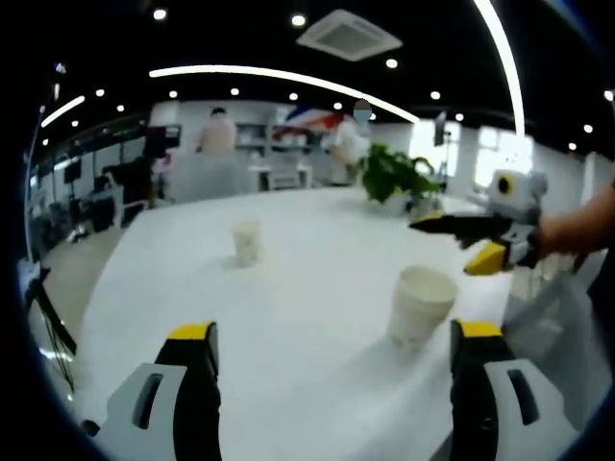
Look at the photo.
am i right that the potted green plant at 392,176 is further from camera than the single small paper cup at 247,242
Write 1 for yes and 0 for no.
1
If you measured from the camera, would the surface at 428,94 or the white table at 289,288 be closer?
The white table at 289,288
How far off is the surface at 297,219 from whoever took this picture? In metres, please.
0.720 metres
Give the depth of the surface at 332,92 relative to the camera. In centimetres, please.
521.4 centimetres
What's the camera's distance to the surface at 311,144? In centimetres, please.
533.2 centimetres
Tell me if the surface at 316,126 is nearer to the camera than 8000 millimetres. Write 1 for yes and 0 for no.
1
